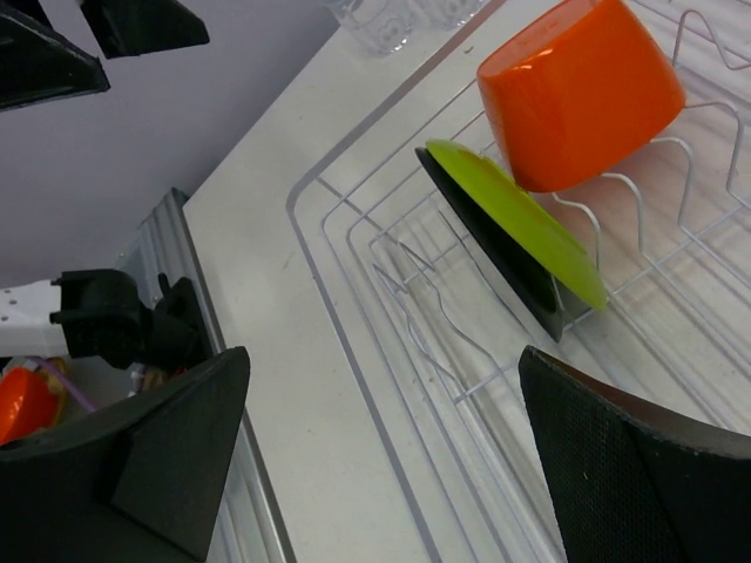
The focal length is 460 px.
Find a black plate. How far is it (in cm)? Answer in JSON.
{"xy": [528, 278], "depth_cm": 24.4}
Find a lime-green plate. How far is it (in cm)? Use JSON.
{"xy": [509, 205], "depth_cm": 22.8}
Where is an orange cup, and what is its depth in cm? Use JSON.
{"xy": [582, 87], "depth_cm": 24.6}
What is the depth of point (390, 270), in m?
0.430
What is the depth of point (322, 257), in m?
0.490
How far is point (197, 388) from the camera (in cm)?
11.1
